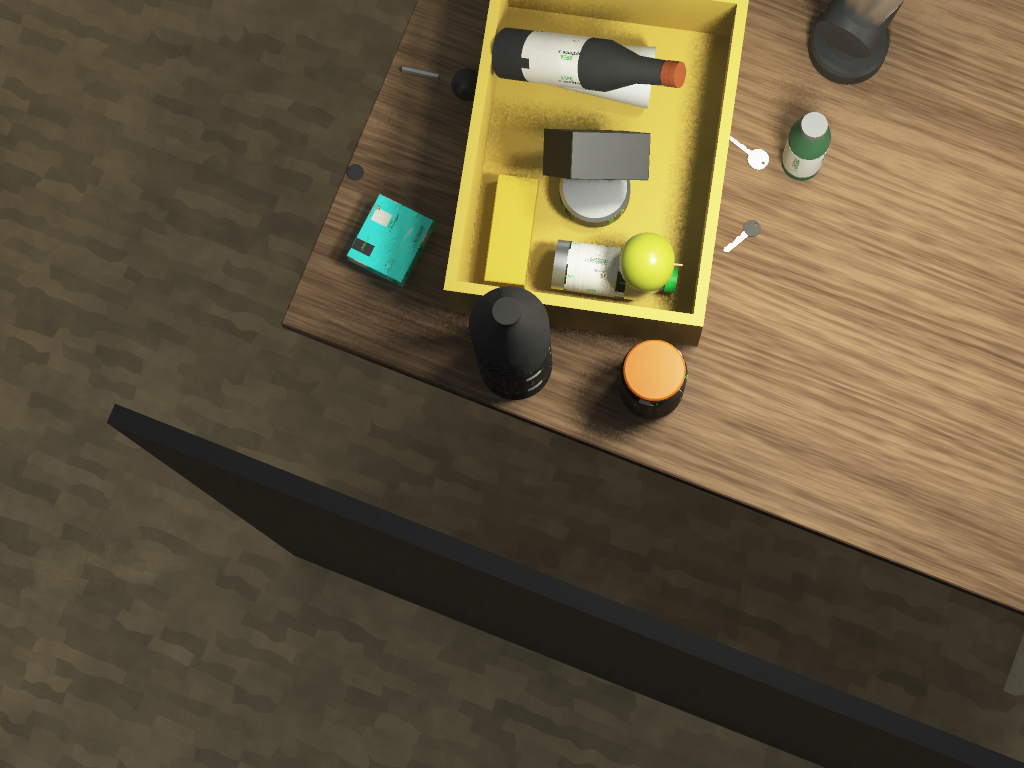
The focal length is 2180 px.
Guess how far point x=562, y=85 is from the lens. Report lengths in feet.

8.3 feet

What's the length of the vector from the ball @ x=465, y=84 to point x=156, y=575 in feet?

3.8 feet

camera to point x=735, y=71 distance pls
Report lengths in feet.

8.3 feet

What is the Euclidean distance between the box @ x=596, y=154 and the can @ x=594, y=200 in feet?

0.4 feet

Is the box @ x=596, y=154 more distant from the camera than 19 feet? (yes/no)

no

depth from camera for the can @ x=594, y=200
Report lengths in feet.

8.5 feet

